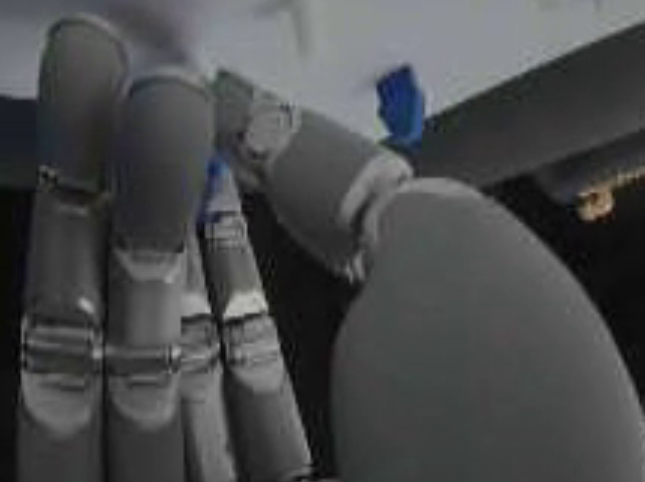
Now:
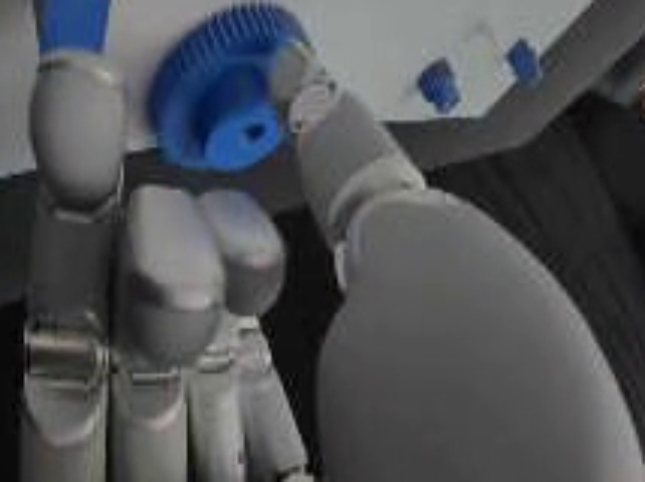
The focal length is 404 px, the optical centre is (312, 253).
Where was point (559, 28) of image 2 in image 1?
[481, 80]
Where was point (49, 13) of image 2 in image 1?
moved
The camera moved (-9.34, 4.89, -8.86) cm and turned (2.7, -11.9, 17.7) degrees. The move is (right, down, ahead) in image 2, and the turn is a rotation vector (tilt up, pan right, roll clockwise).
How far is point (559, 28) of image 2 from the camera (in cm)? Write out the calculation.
In image 1: (481, 80)
Lens distortion: too large to triangulate
Depth ≈ 26.8 cm
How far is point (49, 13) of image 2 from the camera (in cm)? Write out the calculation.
In image 1: it moved, so can't triangulate
Depth ≈ 5.4 cm
